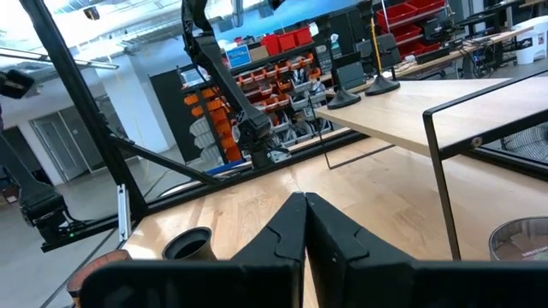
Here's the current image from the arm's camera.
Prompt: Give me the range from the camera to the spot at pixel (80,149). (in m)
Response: 4.4

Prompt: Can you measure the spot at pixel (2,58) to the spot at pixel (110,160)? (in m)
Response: 4.4

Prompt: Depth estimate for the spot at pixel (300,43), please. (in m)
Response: 2.2

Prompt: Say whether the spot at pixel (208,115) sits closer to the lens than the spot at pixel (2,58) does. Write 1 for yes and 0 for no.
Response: 1

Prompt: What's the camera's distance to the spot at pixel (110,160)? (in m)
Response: 0.7

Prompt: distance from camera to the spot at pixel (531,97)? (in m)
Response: 0.3

